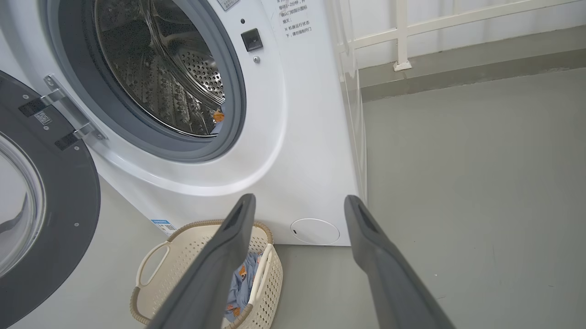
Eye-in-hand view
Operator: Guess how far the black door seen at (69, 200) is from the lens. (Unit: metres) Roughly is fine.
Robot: 0.40
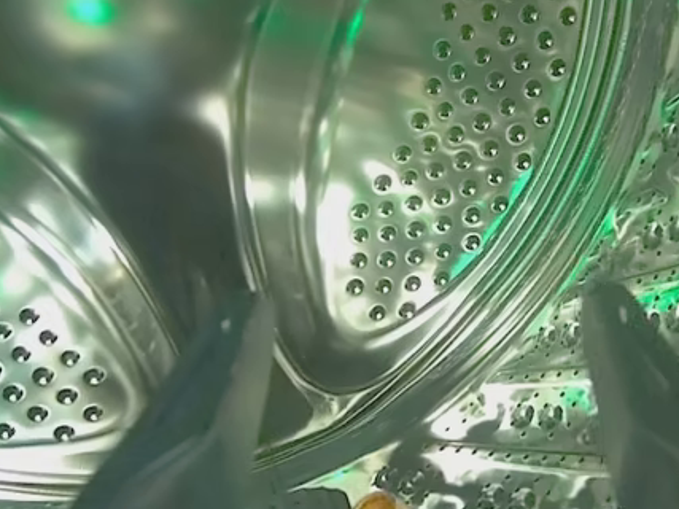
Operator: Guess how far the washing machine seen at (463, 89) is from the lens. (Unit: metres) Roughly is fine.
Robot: 0.38
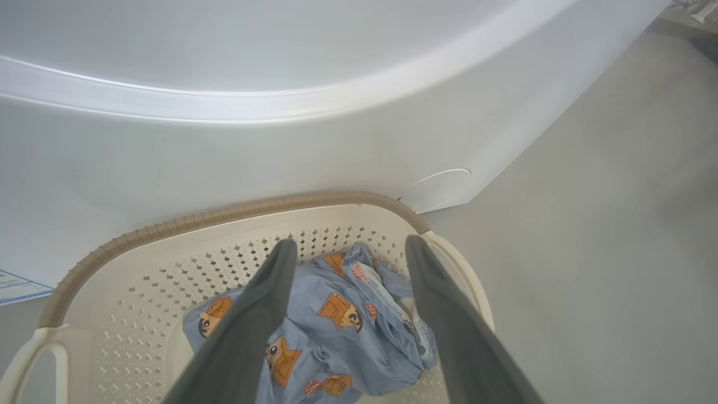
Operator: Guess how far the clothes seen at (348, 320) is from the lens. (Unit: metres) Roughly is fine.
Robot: 0.27
